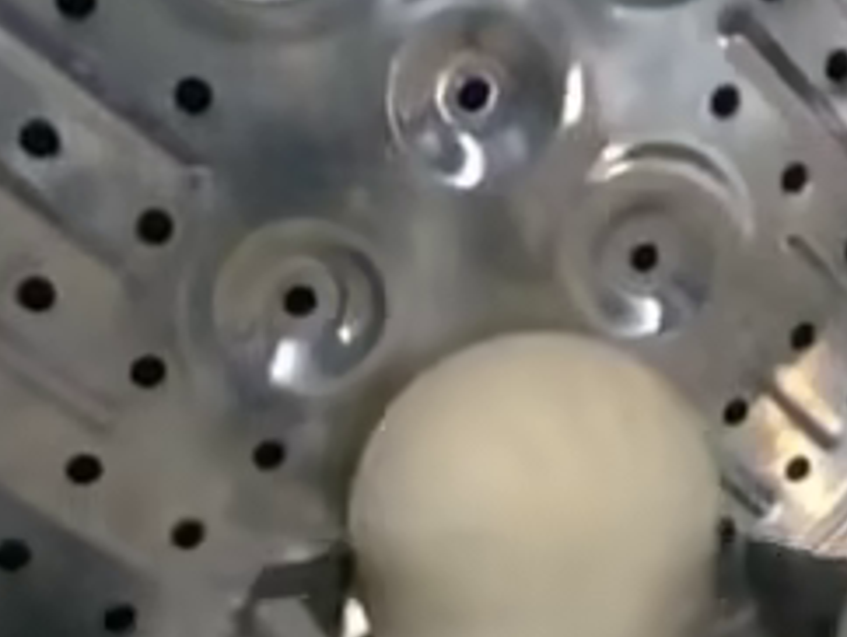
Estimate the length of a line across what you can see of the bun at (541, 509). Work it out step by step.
Real size ≈ 7.4 cm
Opposite edges: (355, 509), (722, 509)
Apparent size = 722 - 355 = 367 px
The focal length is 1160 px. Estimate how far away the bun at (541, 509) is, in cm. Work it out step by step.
Distance from the camera = focal length * real size / apparent size = 1160 * 7.4 / 367 = 23.4 cm
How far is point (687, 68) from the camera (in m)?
0.231
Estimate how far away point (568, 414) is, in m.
0.229
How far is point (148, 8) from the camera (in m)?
0.197
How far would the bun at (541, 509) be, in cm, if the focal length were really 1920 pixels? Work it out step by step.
Distance from the camera = focal length * real size / apparent size = 1920 * 7.4 / 367 = 38.7 cm
